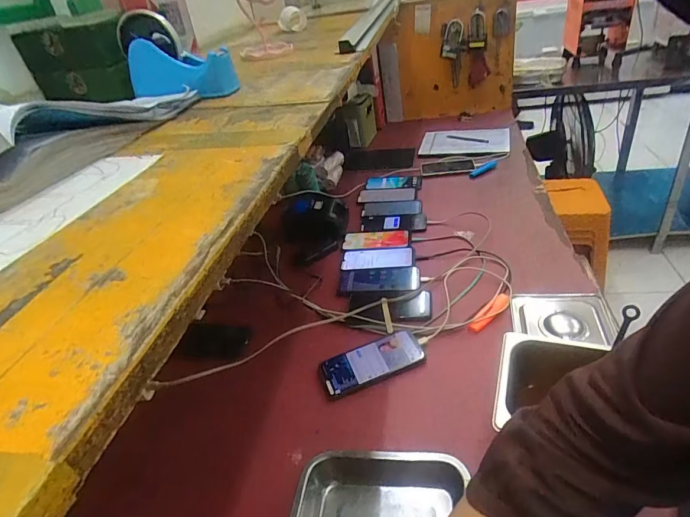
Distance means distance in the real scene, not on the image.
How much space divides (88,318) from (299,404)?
48.6cm

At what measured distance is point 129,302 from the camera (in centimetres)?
23.0

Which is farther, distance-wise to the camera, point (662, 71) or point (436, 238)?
point (662, 71)

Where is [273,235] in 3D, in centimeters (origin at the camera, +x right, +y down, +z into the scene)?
(-17.3, -5.7, 105.7)

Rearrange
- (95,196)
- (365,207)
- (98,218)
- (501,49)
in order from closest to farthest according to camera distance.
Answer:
(98,218) < (95,196) < (365,207) < (501,49)

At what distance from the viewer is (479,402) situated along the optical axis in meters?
0.62

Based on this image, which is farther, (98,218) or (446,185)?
(446,185)

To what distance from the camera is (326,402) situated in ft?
2.18

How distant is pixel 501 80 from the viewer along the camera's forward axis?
5.158ft

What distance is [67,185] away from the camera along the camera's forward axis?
380 mm

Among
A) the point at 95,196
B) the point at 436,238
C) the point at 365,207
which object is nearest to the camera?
the point at 95,196

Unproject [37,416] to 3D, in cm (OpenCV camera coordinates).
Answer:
(-11.9, 6.2, 17.4)

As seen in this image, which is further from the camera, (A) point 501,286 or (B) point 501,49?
(B) point 501,49

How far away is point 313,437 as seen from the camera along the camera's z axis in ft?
2.03

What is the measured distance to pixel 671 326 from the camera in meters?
0.26

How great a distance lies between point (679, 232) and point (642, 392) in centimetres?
215.3

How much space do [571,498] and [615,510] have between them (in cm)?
3.5

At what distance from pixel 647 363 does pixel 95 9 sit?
82.2 cm

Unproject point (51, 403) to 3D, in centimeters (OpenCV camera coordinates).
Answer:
(-11.7, 5.8, 17.9)

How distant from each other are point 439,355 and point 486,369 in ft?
0.26

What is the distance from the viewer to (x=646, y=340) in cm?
26.7

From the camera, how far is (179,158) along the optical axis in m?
0.41

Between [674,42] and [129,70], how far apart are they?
1972 mm
